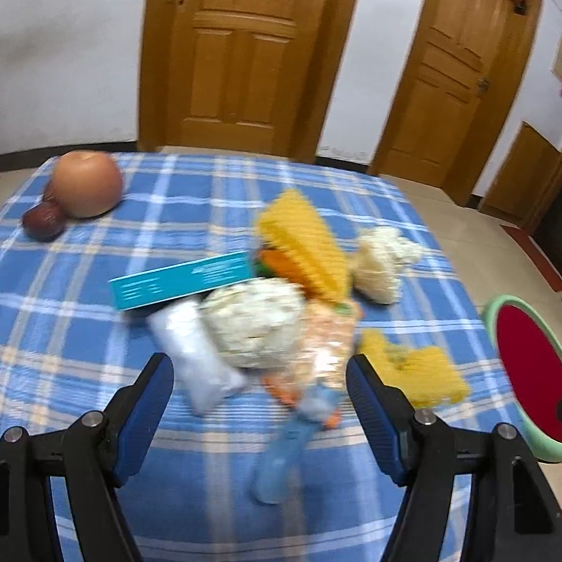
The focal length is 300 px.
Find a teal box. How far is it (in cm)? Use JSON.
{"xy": [175, 281], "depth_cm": 17.4}
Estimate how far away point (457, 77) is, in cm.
136.1
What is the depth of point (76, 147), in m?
1.315
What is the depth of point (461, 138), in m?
1.723
